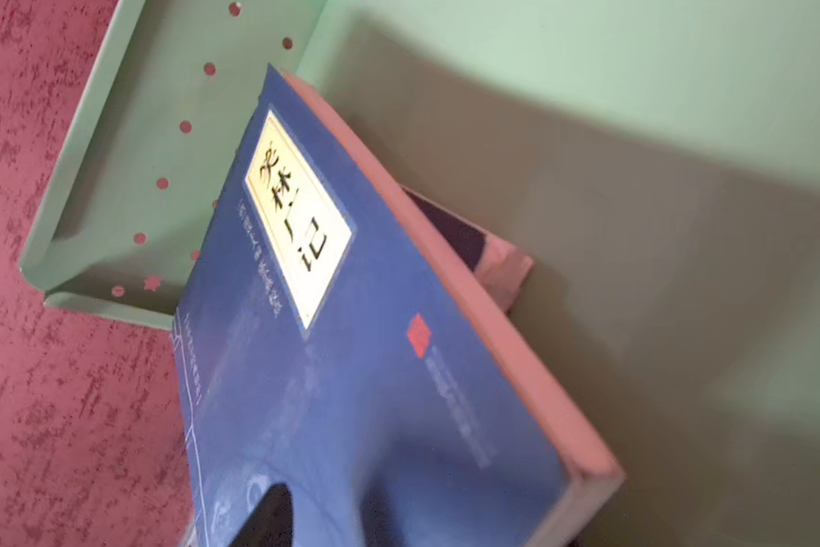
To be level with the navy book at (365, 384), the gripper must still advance 18 millimeters.
